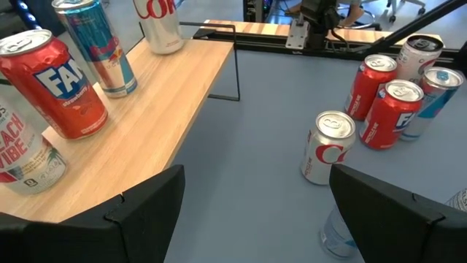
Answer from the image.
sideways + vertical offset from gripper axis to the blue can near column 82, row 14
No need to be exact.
left: 191 millimetres, up: 92 millimetres
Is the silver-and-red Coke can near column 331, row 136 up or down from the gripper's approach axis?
down
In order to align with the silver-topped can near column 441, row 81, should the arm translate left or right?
right
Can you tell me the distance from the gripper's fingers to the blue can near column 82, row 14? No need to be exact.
297 millimetres
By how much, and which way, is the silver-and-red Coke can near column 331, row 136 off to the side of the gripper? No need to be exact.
right: 123 millimetres
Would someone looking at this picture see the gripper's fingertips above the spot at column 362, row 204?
yes
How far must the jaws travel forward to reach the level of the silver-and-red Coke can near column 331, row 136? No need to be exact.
214 millimetres
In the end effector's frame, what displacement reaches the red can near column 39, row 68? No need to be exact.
left: 213 millimetres, up: 36 millimetres, forward: 152 millimetres
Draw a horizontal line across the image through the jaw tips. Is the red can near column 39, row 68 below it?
no
